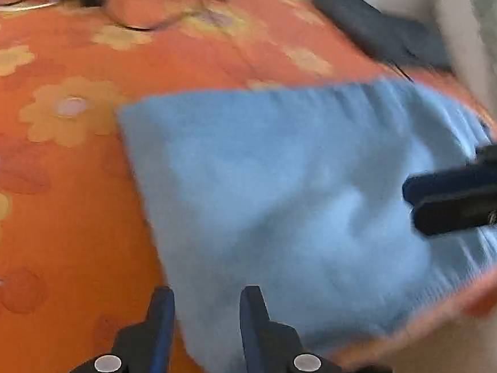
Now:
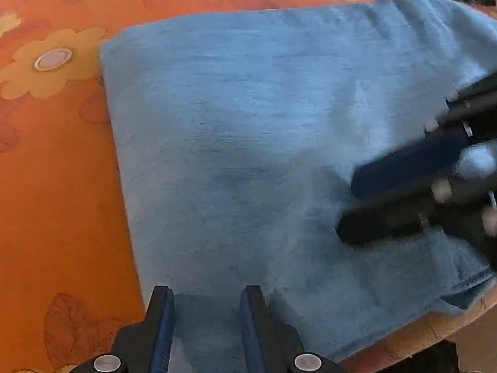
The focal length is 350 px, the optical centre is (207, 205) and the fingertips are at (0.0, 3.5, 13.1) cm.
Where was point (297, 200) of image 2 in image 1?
[279, 247]
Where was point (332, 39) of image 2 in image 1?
[307, 120]
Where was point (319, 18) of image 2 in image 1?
[298, 99]
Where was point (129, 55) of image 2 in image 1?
[150, 124]
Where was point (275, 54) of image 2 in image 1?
[261, 131]
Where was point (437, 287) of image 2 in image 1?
[374, 317]
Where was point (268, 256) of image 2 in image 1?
[260, 282]
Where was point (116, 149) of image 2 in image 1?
[141, 203]
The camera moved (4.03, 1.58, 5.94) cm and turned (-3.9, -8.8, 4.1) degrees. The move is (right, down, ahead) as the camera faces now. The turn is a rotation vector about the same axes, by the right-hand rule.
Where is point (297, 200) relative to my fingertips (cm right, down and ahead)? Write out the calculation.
Same point in image 1: (279, 247)
Lens distortion: small
With the camera's turn undone = (279, 247) rotated by (3.9, 8.8, -4.1) degrees = (339, 217)
Disparity in x = 339 − 297 = 42 px
Pixels from centre = 339 − 207 = 132 px
Depth = (focal length × move right − pixels from centre × move ahead) / disparity = (350 × 4.03 − 132 × 5.94) / 42 = (1410.5 − 784.08) / 42 = 626.42 / 42 = 14.9 cm
Right of the camera = (x − centre x) × depth / focal length = (297 − 207) × 14.9 / 350 = 3.8 cm
Down from the camera = (y − centre y) × depth / focal length = (200 − 205) × 14.9 / 350 = -0.2 cm
Offset = (right, down, depth) − fingertips = (3.8, -0.2, 14.9) − (0.0, 3.5, 13.1) = (3.8, -3.7, 1.8) cm
Would closing now pinch that exact spot? no
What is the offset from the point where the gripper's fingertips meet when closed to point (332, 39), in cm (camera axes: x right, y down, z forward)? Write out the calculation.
Same point in image 1: (307, 120)
Lens distortion: too large to triangulate
Depth by eye ≈ 23.6 cm
Right of the camera ≈ 9.7 cm
Down from the camera ≈ -12.8 cm
Offset = (right, down, depth) − fingertips = (9.7, -12.8, 23.6) − (0.0, 3.5, 13.1) = (9.7, -16.3, 10.5) cm
Would closing now pinch that exact spot? no
